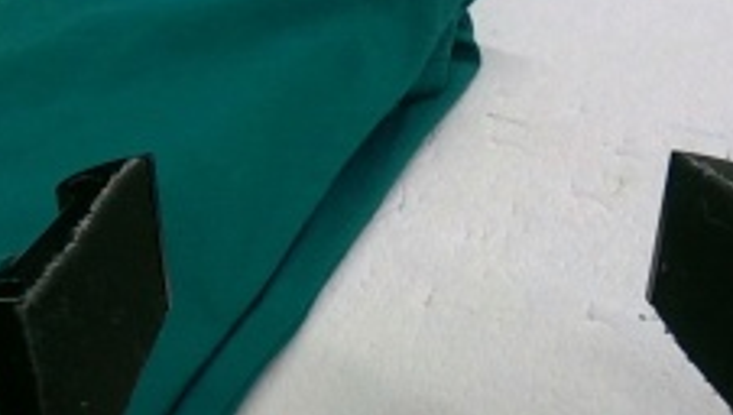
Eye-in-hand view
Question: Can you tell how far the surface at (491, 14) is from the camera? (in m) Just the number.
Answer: 0.252

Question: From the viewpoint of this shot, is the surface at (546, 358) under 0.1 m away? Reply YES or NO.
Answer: NO

